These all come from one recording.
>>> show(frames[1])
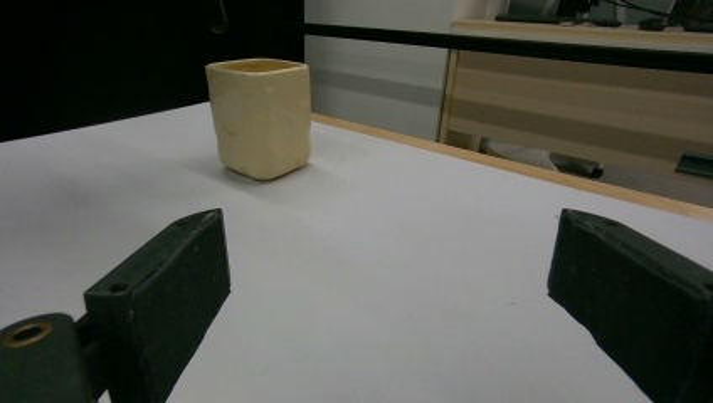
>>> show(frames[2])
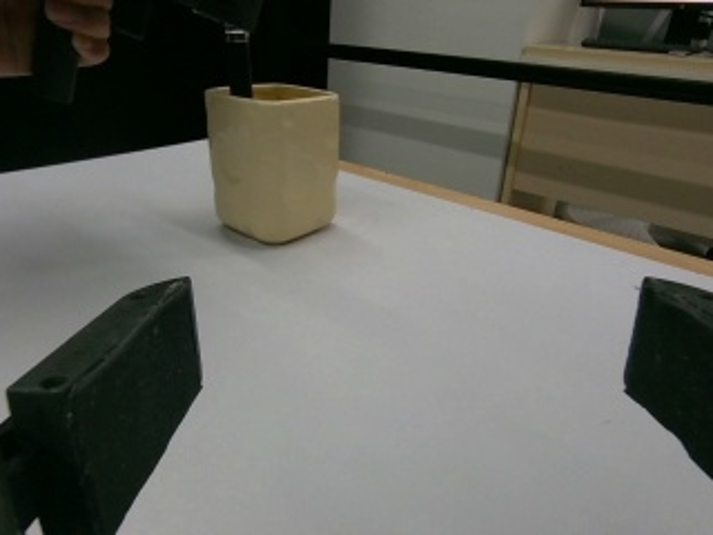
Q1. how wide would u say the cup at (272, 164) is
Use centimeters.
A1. Maybe 9.8 centimeters.

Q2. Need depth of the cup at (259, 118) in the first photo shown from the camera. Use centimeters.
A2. Around 34.5 centimeters.

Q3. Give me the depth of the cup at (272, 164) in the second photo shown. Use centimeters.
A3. 35.0 centimeters, roughly.

